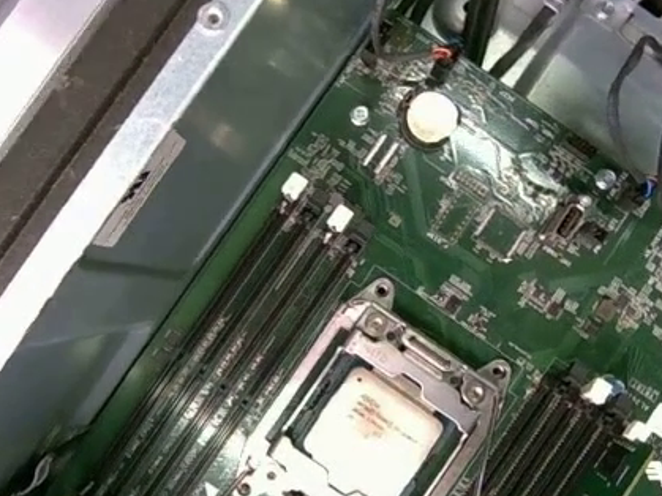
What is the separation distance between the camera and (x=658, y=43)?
26.9 cm

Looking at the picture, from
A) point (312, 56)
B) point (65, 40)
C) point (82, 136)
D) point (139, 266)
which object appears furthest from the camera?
point (65, 40)

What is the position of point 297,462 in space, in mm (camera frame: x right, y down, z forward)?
(-13, 81, 233)

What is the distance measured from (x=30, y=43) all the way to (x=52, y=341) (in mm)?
179

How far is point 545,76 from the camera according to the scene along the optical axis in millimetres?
268

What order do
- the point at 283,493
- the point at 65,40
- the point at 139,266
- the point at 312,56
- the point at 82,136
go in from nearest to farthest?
1. the point at 82,136
2. the point at 139,266
3. the point at 312,56
4. the point at 283,493
5. the point at 65,40

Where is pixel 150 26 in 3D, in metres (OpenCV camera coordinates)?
(-0.028, -0.035, 0.099)

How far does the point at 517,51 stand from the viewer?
26.8 cm

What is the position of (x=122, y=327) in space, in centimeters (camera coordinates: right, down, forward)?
(-6.7, 2.6, 20.0)

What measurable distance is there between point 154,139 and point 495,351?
0.600ft

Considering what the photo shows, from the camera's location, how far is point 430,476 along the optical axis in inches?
9.43

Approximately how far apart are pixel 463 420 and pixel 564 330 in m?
0.05

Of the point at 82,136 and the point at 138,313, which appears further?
the point at 138,313

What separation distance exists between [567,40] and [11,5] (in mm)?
243

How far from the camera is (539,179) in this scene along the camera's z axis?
0.25 meters

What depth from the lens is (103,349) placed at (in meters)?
0.20

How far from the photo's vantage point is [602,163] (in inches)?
9.88

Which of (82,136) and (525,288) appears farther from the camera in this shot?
(525,288)

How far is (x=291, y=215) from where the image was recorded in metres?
0.24

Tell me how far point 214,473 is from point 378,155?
140 millimetres

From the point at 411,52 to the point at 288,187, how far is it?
0.07 metres

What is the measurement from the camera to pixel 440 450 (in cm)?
24.0
